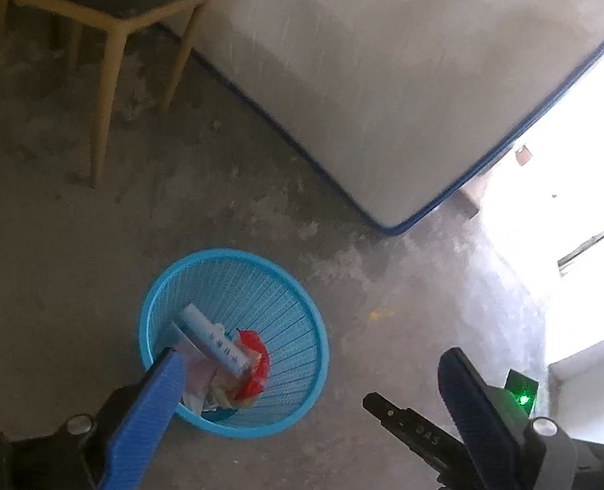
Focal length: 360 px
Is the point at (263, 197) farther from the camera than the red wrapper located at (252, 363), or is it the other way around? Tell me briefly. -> The point at (263, 197).
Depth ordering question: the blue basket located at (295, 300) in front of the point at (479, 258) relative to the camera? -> yes
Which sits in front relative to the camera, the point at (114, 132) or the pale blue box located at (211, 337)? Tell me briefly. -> The pale blue box located at (211, 337) is nearer.
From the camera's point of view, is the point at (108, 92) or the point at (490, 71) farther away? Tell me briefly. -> Probably the point at (490, 71).
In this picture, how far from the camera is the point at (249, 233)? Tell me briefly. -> Approximately 77.8 cm.
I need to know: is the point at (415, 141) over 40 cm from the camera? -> yes
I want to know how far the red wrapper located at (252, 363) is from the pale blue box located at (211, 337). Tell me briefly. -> I get 7.7 cm.
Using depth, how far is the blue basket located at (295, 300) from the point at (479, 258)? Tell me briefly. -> About 104.4 cm apart.
